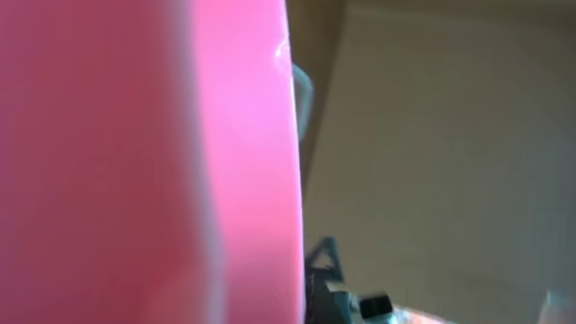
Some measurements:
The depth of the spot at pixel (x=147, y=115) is 80 millimetres.
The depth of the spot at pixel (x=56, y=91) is 73 millimetres.
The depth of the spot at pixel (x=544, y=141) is 798 millimetres.
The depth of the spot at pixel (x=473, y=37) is 846 millimetres.
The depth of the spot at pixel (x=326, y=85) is 974 millimetres.
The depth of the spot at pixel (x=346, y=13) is 978 millimetres.
